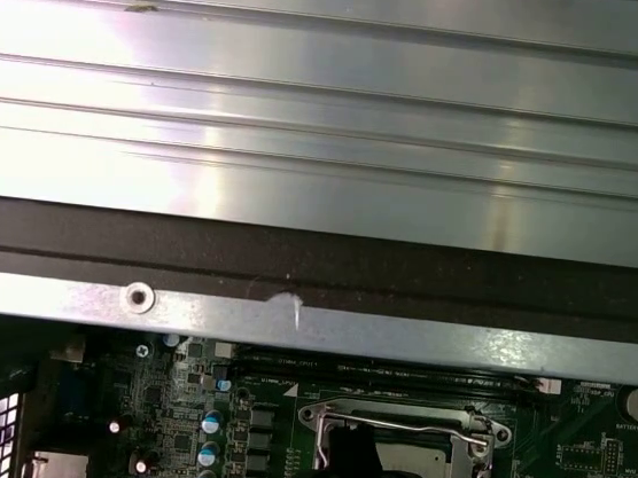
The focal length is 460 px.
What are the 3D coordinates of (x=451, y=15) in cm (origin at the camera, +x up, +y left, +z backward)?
(12.2, -7.2, -25.1)

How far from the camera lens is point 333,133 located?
0.820ft

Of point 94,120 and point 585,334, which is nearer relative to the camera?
point 585,334

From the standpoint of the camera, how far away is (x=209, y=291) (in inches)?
2.79

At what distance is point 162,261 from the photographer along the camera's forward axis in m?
0.07

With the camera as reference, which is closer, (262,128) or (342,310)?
(342,310)

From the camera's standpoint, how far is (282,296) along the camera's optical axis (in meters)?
0.07

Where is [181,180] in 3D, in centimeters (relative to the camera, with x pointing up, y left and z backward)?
(3.2, 7.5, -24.9)

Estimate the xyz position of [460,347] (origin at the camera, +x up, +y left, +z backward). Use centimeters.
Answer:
(-1.7, -2.2, -7.1)

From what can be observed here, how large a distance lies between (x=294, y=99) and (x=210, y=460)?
0.19 metres

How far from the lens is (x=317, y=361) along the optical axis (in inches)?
8.47

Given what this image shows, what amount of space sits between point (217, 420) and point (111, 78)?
19.0 centimetres

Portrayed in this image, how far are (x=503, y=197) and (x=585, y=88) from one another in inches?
2.95

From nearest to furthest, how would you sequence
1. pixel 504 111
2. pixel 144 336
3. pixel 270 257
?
pixel 270 257 < pixel 144 336 < pixel 504 111

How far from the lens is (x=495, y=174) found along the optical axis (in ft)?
0.81

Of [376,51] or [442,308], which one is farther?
[376,51]

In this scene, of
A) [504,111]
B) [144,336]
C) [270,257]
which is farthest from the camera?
[504,111]

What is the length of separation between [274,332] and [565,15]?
26.5 centimetres

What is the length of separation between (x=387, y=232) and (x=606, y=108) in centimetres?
13.6

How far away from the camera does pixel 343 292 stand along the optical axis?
7.1 centimetres

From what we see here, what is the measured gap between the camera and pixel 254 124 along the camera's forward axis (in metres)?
0.25

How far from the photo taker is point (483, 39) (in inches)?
9.94

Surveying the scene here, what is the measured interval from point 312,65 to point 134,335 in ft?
0.56
